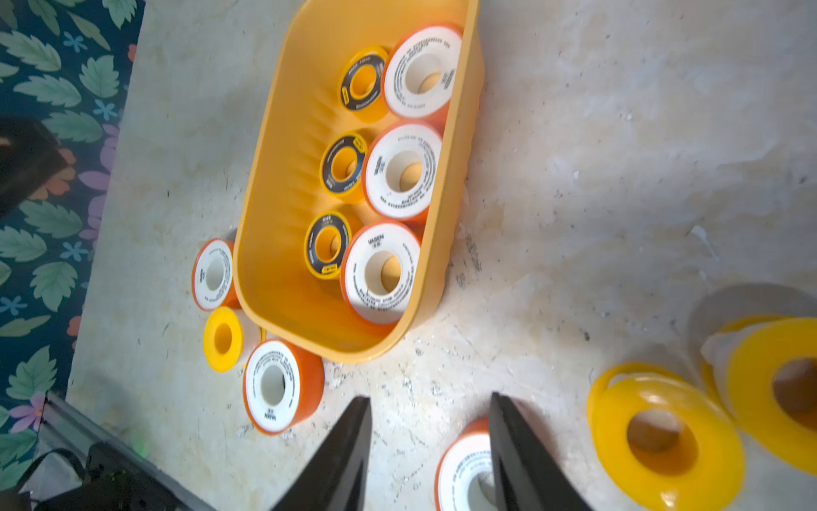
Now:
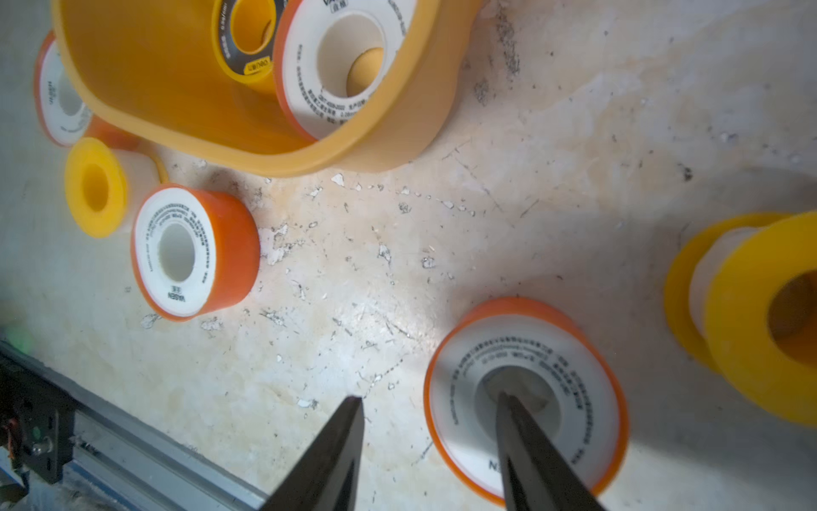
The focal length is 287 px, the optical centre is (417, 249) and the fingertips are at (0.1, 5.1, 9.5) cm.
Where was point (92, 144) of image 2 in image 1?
[225, 311]
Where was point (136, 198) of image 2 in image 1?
[249, 346]
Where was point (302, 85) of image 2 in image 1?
[356, 286]
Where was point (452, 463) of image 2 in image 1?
out of view
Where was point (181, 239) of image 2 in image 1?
[276, 375]
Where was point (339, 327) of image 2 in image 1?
[378, 438]
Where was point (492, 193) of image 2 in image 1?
[473, 344]
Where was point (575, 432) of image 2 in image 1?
out of view
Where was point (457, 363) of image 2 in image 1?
[455, 469]
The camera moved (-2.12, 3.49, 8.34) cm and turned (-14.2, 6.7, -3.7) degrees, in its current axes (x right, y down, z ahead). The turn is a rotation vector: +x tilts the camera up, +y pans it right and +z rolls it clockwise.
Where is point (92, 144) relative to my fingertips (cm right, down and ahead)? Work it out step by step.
Same point in image 1: (225, 311)
Lens distortion: small
Without the rotation = (225, 311) rotated by (14.2, -6.7, 3.7) degrees = (175, 227)
Disparity in x = 175 − 92 = 83 px
Pixels from centre = 175 − 417 = -242 px
Depth = (focal length × move right − pixels from centre × move ahead) ÷ disparity = (287 × (-2.12) − (-242) × 8.34) ÷ 83 = (-608.44 − (-2018.28)) ÷ 83 = 1409.84 ÷ 83 = 17.0 cm
Right of the camera ≈ -19.4 cm
Down from the camera ≈ -5.8 cm
Offset = (right, down, depth) − fingertips = (-19.4, -5.8, 17.0) − (0.1, 5.1, 9.5) = (-19.5, -10.9, 7.5) cm
Between the fingers? no
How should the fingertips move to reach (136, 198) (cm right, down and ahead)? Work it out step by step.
Same point in image 1: (249, 346)
Lens distortion: small
Without the rotation = (249, 346) rotated by (14.2, -6.7, 3.7) degrees = (206, 264)
Disparity in x = 206 − 136 = 70 px
Pixels from centre = 206 − 417 = -211 px
Depth = (focal length × move right − pixels from centre × move ahead) ÷ disparity = (287 × (-2.12) − (-211) × 8.34) ÷ 70 = (-608.44 − (-1759.74)) ÷ 70 = 1151.3 ÷ 70 = 16.4 cm
Right of the camera ≈ -16.2 cm
Down from the camera ≈ -2.7 cm
Offset = (right, down, depth) − fingertips = (-16.2, -2.7, 16.4) − (0.1, 5.1, 9.5) = (-16.3, -7.8, 6.9) cm
Between the fingers? no
